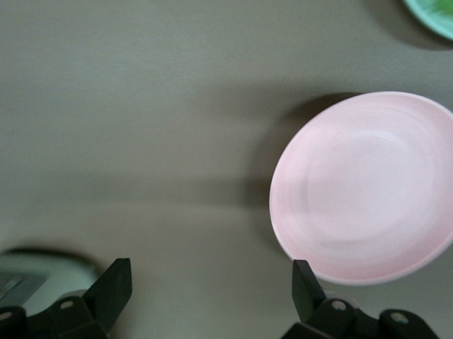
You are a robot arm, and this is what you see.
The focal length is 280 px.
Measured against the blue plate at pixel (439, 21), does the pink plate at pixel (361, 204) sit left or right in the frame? left
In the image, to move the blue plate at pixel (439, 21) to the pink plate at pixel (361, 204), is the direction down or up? down
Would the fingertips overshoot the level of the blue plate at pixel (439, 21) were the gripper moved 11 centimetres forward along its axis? yes
